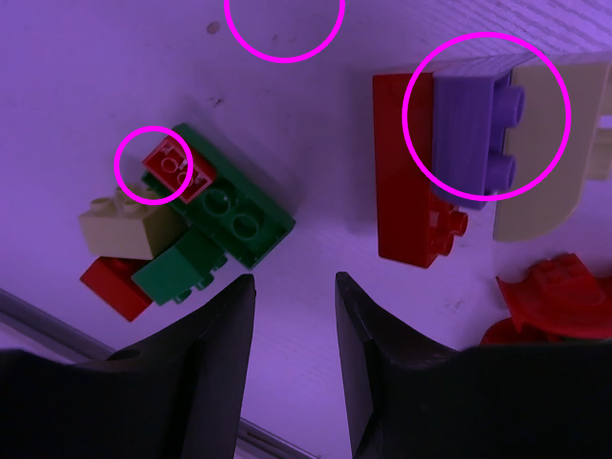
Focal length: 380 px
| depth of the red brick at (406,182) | 120 mm. |
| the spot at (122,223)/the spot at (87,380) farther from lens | The spot at (122,223). |
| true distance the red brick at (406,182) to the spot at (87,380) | 101 mm. |
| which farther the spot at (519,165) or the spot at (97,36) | The spot at (97,36). |
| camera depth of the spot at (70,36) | 154 mm. |
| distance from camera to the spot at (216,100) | 154 mm. |
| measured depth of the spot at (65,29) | 153 mm. |
